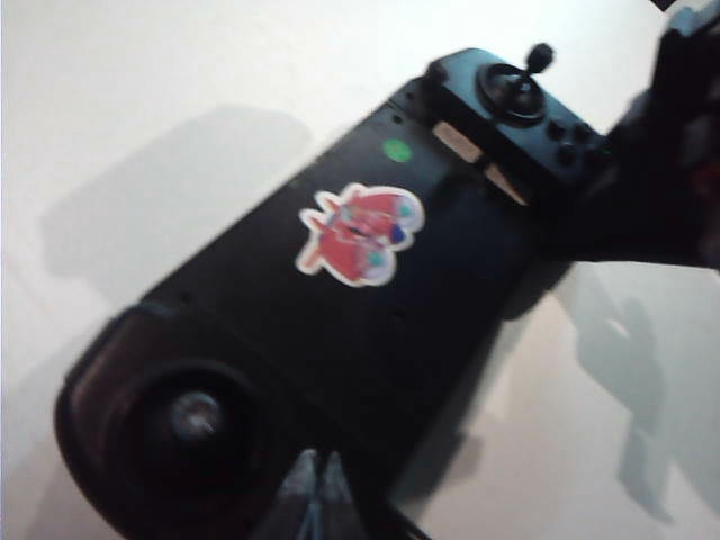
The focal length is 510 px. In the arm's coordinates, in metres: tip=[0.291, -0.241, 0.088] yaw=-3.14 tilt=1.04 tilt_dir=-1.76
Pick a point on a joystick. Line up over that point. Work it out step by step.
Joystick: at (192, 416)
Going straight down, the gripper lands at: (266, 502)
Gap right in the picture ≈ -0.024 m
Gap up in the picture ≈ 0.012 m
Picture right, in the arm's axes = (cos(yaw), sin(yaw)) = (cos(-3.14), sin(-3.14)) = (-1.000, -0.002)
Picture up, in the arm's axes = (-sin(yaw), cos(yaw)) = (0.002, -1.000)
Move = gap right * picture right + gap up * picture up = -0.024 * (-1.000, -0.002) + 0.012 * (0.002, -1.000) = (0.024, -0.012) m
New position = tip + move = (0.291, -0.241) + (0.024, -0.012) = (0.315, -0.253) m
Length of the move = sqrt(0.024^2 + (-0.012)^2) = 0.027 m
Lined up before the move (within 0.02 m)? 0.027 >= 0.02, so no
